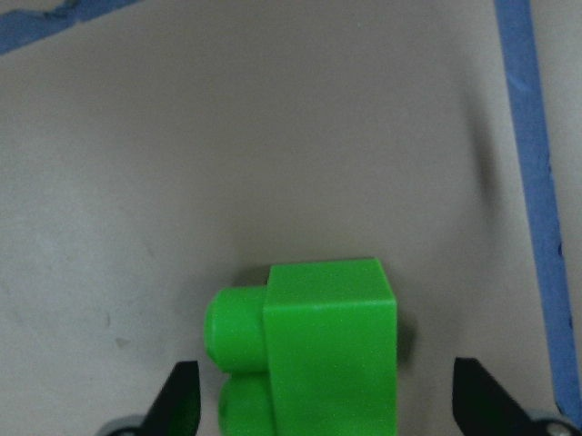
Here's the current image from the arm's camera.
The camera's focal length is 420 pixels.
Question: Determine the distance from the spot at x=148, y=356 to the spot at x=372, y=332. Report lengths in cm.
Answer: roughly 9.1 centimetres

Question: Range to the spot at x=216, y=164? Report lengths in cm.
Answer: roughly 13.8 centimetres

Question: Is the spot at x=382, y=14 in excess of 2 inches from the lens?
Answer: yes

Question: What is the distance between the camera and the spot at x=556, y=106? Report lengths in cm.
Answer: roughly 13.1 centimetres

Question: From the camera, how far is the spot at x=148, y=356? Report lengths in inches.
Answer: roughly 6.4 inches

